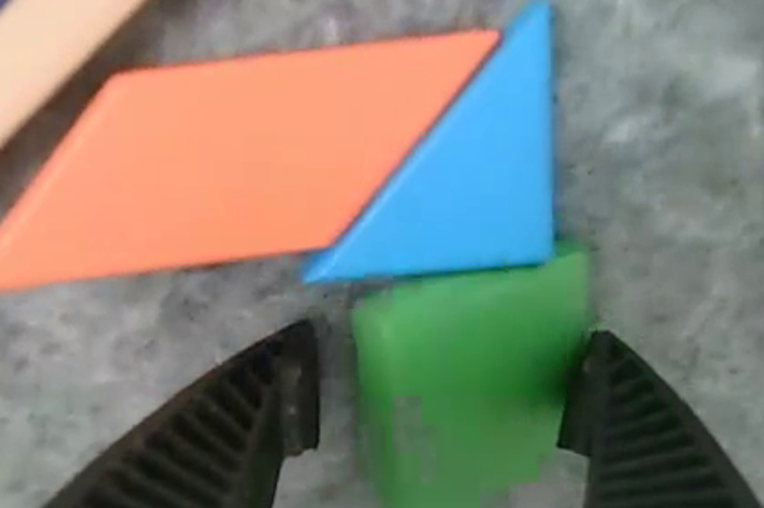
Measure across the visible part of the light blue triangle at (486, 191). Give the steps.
Physical size ~ 2.4 cm
Opposite edges: (423, 138), (553, 248)
Size in the image = sqrt((553 - 423)**2 + (248 - 138)**2) = 170 px
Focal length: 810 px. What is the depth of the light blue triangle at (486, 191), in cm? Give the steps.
Distance from the camera = focal length * physical size / size in the image = 810 * 2.4 / 170 = 11.4 cm
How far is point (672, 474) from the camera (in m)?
0.093
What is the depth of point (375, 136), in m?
0.104
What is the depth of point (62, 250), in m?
0.103
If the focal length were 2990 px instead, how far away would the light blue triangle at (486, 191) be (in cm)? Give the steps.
Distance from the camera = focal length * physical size / size in the image = 2990 * 2.4 / 170 = 42.2 cm
